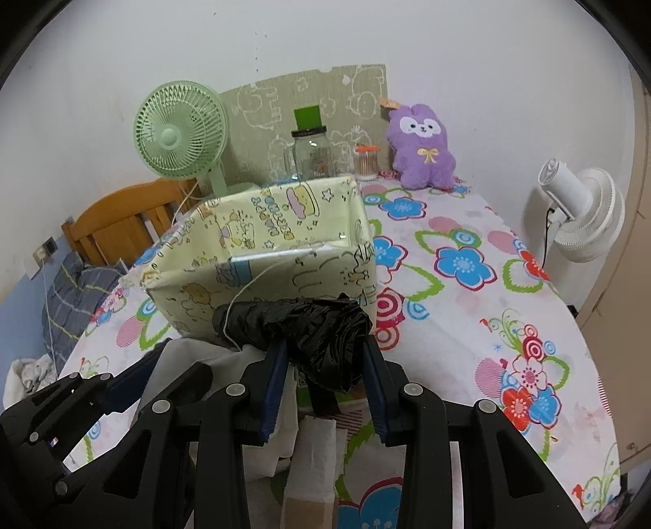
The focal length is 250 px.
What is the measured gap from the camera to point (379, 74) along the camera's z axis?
42.5 cm

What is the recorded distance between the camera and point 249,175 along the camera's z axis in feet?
2.052

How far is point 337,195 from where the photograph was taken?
275 millimetres

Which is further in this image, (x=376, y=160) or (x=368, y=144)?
(x=368, y=144)

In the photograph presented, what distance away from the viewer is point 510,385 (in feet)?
0.488

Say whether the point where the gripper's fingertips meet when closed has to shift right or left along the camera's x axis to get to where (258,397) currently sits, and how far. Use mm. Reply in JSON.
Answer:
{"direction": "left", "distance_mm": 22}

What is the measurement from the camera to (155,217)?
27.20 inches

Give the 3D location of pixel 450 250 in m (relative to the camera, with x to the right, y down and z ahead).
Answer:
(0.165, -0.037, 0.294)

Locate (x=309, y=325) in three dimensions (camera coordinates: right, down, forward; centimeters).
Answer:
(-0.7, 2.2, 11.6)

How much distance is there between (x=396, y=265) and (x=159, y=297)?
0.255 metres

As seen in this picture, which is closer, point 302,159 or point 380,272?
point 380,272

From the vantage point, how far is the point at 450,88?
1.361 ft

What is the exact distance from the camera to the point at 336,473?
0.130 meters

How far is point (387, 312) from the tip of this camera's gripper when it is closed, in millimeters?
122

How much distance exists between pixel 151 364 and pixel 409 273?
0.850ft

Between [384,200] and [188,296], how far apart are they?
0.368 m

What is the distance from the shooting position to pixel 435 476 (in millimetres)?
40

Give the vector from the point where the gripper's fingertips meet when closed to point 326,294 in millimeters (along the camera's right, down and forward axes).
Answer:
(1, -26, 46)

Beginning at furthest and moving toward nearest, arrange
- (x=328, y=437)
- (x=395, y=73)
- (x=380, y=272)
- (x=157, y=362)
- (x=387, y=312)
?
1. (x=395, y=73)
2. (x=380, y=272)
3. (x=387, y=312)
4. (x=328, y=437)
5. (x=157, y=362)

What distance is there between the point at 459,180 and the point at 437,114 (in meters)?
0.179

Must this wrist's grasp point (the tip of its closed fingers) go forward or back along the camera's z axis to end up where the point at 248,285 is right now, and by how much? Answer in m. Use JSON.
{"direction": "forward", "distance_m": 0.043}

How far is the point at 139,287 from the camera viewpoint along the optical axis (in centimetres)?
34.7

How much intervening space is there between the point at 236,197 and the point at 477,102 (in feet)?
2.014

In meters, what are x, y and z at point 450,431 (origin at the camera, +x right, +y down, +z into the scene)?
(0.041, 0.049, 0.062)

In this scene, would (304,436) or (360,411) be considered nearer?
(304,436)

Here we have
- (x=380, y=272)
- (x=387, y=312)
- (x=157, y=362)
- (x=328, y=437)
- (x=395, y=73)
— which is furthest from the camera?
(x=395, y=73)

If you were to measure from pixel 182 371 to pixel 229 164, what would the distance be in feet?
2.086
